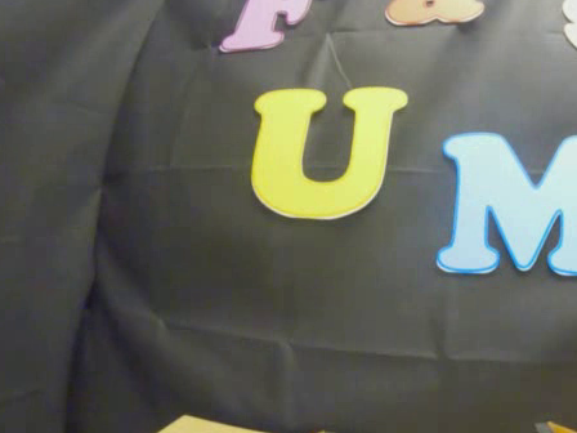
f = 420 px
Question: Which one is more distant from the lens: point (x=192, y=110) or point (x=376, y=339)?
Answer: point (x=192, y=110)

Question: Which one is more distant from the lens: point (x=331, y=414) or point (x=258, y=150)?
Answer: point (x=258, y=150)

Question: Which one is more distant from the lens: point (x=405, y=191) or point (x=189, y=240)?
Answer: point (x=189, y=240)

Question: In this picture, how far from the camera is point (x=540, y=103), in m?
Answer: 0.772 m

